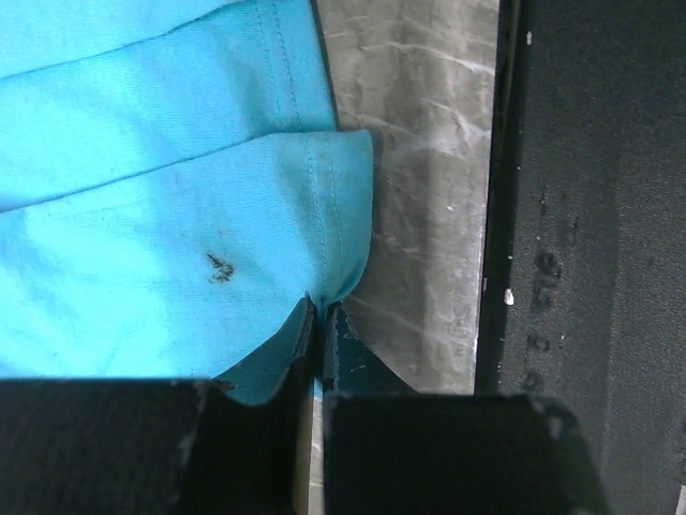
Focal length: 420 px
Q1. Can you tell how far point (119, 165) is from the camera?
A1. approx. 156 millimetres

Q2. camera to the teal shirt seen at (139, 204) distance pls
A2. approx. 156 millimetres

Q3. From this vantage point, how far off is point (402, 124)?
A3. approx. 135 millimetres

Q4. Tell me: point (438, 474) or point (342, 35), which is nearer the camera?
A4. point (438, 474)

Q5. Distance of point (393, 337) from the lens?
A5. approx. 153 millimetres

Q6. Which is closer: point (259, 364), point (338, 70)?
A6. point (259, 364)

